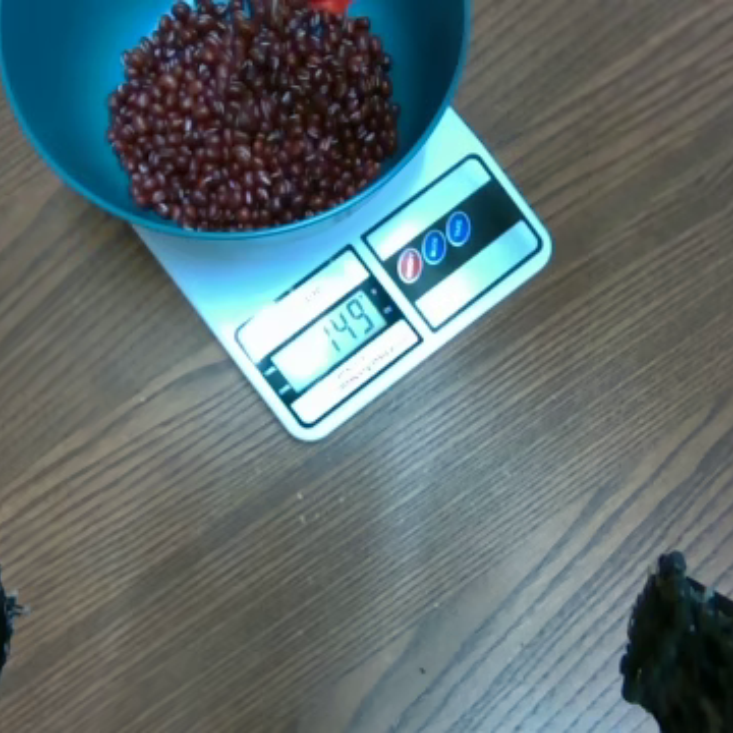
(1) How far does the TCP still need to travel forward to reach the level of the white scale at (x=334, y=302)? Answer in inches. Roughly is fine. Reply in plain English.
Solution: The forward distance from the fingertips along the gripper's pointing direction to the white scale at (x=334, y=302) is 8 in.
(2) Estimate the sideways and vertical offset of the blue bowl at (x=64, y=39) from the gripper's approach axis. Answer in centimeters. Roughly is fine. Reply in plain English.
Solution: To center the blue bowl at (x=64, y=39) on the tool axis, the gripper moves 11 cm left and 7 cm up.
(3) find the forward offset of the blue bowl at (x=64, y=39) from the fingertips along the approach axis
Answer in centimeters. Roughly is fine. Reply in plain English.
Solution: The along-axis distance from the fingertips to the blue bowl at (x=64, y=39) works out to 22 cm.
